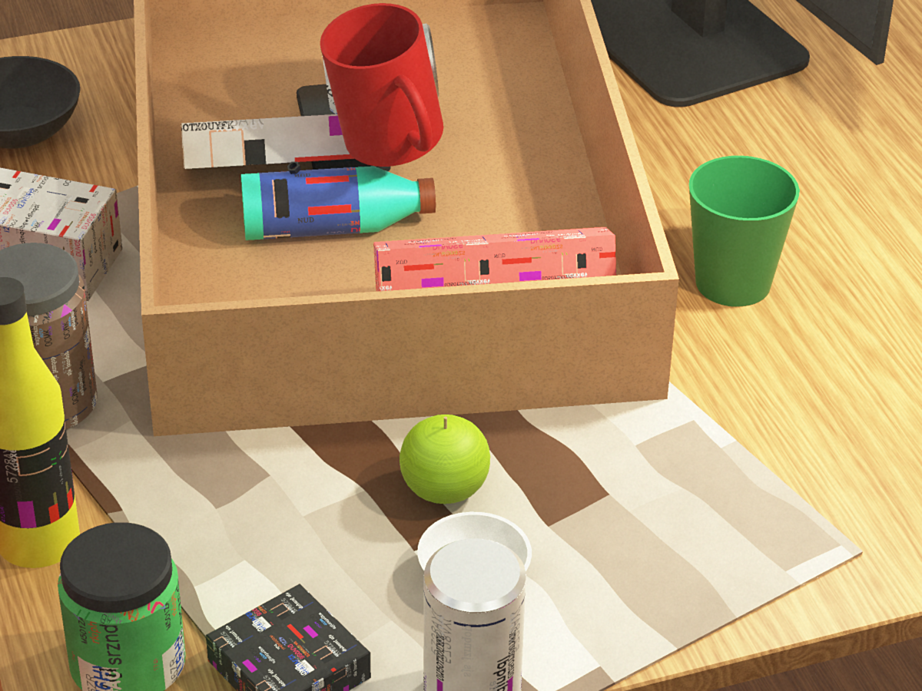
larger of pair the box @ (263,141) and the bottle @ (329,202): the bottle
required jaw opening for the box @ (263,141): 0.04m
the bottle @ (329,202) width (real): 0.06m
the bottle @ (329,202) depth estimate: 1.89m
